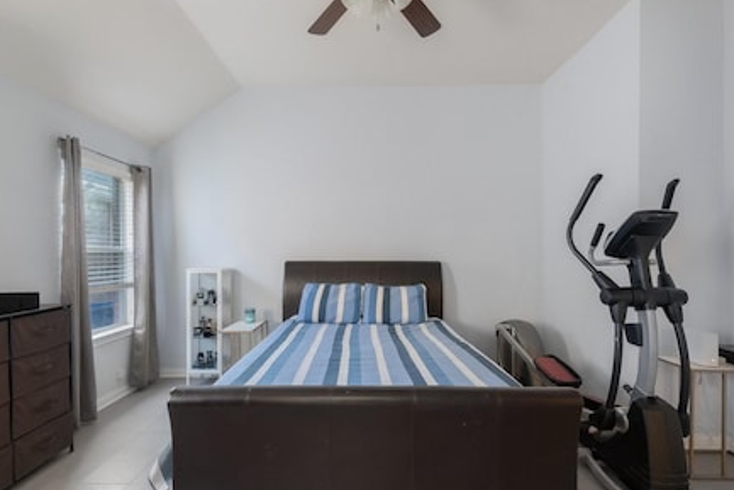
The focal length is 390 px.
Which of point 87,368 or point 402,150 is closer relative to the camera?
point 87,368

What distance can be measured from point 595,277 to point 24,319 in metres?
3.20

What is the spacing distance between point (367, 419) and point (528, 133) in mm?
3312

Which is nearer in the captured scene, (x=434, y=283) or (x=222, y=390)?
(x=222, y=390)

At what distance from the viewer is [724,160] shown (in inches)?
100

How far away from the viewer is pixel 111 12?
92.6 inches

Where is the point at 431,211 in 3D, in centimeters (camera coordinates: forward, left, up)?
(384, -62, 32)

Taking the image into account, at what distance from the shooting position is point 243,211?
3860mm

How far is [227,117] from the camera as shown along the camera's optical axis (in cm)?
387

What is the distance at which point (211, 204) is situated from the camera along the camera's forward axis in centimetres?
387

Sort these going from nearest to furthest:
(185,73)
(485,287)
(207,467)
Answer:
(207,467)
(185,73)
(485,287)

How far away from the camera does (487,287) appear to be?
3.81 meters

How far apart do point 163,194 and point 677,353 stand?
439 cm

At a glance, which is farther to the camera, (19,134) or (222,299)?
(222,299)

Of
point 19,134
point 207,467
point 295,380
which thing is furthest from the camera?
point 19,134

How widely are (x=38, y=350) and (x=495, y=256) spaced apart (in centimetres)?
357

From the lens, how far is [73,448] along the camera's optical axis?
2.50 meters

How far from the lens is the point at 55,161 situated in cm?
282

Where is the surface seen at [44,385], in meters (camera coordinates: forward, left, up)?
(2.26, 1.91, -0.84)

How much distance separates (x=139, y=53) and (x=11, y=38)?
2.33 feet

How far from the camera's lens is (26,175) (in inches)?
102

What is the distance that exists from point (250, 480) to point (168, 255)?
9.66 ft

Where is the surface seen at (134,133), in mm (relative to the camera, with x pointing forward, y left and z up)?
(3588, 2132, 1012)
